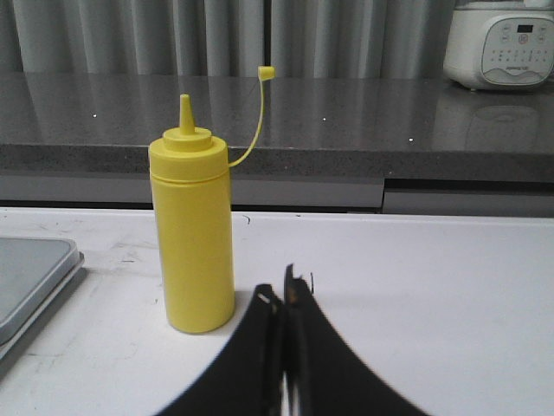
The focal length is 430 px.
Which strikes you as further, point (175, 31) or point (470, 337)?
point (175, 31)

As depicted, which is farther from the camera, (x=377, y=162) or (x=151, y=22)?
(x=151, y=22)

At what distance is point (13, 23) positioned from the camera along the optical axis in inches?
44.48

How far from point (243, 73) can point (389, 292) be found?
86.1 cm

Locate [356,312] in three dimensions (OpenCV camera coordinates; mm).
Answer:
(77, 108, 404)

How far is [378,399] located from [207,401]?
0.025 metres

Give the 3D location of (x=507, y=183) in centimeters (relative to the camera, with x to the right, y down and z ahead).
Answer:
(31.3, -2.0, 57.7)

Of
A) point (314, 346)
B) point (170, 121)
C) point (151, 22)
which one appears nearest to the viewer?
point (314, 346)

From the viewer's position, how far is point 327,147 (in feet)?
1.846

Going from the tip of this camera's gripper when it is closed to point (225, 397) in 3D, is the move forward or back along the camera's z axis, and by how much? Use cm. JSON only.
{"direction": "back", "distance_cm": 5.1}

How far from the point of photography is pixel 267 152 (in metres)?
0.561

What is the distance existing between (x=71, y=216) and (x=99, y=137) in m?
0.115

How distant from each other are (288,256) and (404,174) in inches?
7.76

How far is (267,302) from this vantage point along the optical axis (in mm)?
99

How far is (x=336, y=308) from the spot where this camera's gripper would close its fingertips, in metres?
0.307

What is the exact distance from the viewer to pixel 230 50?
1.132 m

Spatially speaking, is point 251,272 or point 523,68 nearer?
point 251,272

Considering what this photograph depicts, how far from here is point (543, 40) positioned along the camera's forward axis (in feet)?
2.760

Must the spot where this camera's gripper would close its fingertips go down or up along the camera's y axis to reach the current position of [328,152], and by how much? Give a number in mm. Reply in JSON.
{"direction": "up", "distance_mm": 91}

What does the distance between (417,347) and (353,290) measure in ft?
0.294

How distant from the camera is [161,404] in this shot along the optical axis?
1.017ft

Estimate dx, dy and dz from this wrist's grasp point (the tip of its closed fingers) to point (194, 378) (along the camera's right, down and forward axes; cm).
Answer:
(-6.5, 10.8, 21.6)

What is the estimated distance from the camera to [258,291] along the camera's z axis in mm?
107

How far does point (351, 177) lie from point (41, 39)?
96.2cm

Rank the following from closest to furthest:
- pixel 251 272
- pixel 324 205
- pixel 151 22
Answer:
pixel 251 272
pixel 324 205
pixel 151 22

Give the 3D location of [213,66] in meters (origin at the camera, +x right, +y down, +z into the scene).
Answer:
(-0.161, -0.346, 1.126)

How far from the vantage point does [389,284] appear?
0.445 meters
